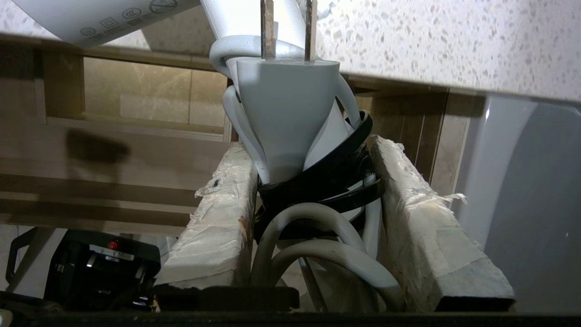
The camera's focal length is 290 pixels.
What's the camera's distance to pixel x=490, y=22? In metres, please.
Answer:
About 0.217 metres.
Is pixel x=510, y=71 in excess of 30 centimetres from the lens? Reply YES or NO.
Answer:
NO.
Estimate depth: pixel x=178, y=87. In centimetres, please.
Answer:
About 100.2 centimetres.
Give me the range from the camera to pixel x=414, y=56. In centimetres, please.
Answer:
About 21.4 centimetres.
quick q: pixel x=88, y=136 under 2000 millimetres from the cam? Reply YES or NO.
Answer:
YES.
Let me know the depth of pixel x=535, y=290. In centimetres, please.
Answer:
About 52.4 centimetres.
